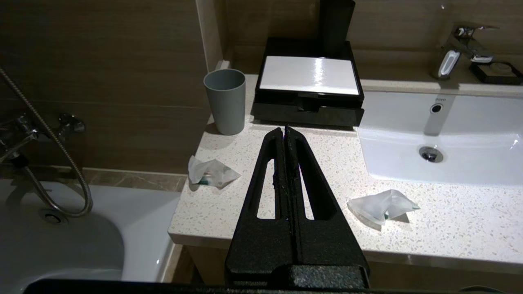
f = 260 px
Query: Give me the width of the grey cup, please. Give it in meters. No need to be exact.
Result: 0.07
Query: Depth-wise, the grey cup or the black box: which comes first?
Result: grey cup
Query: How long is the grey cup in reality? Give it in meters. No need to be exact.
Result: 0.13
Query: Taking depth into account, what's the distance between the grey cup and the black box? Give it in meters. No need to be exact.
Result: 0.19
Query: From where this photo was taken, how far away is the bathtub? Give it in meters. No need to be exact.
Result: 0.87
